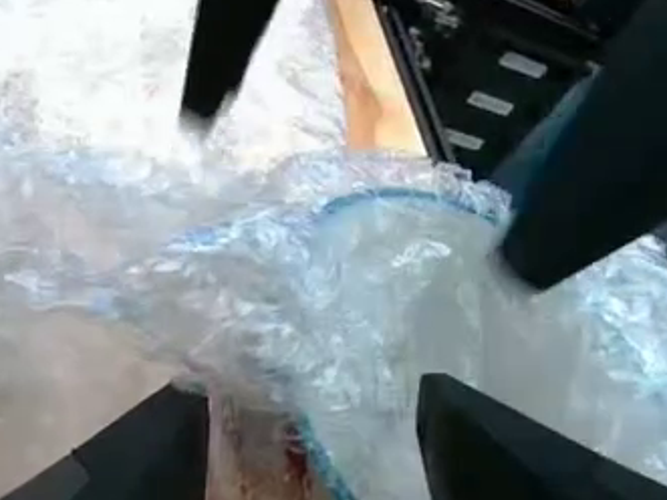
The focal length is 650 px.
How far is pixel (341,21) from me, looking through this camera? 37.2 cm
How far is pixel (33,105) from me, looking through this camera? 22.4 cm
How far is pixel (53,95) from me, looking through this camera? 23.3 cm
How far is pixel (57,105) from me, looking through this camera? 23.1 cm
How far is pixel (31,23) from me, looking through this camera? 25.1 cm
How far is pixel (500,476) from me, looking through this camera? 7.9 cm
